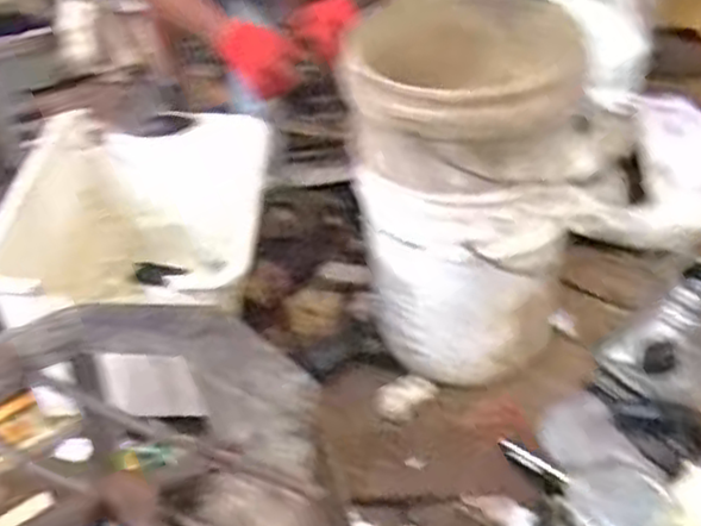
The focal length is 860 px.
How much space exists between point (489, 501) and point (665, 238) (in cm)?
62.2

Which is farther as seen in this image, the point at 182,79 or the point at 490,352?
the point at 182,79

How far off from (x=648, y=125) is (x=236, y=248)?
0.80 meters

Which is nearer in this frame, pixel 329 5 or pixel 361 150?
pixel 361 150

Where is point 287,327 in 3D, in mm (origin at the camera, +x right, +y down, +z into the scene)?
(-103, 105, 1412)

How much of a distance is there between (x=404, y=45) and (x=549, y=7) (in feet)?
0.66

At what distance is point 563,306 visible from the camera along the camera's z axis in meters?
1.39

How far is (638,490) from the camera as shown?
1.08 metres

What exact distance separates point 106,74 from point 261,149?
89.1cm

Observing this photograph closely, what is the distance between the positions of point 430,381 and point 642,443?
12.08 inches

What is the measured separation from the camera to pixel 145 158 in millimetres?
1377

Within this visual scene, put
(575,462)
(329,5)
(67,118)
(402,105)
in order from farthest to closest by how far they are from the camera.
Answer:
1. (329,5)
2. (67,118)
3. (575,462)
4. (402,105)

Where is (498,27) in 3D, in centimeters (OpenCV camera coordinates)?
(20.0, -31.8, 115.0)

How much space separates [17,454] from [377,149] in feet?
2.06

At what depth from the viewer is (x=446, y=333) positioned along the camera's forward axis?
3.972 ft

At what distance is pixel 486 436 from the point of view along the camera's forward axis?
1237 millimetres

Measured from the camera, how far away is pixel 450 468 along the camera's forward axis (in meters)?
1.23

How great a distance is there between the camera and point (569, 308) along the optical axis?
1.38 m

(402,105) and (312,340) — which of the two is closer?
(402,105)

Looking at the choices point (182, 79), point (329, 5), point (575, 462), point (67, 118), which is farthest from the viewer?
point (182, 79)

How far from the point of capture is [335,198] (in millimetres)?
1604

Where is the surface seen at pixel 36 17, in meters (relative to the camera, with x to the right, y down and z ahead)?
(-0.762, -0.597, 2.074)

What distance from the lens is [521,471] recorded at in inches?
47.10
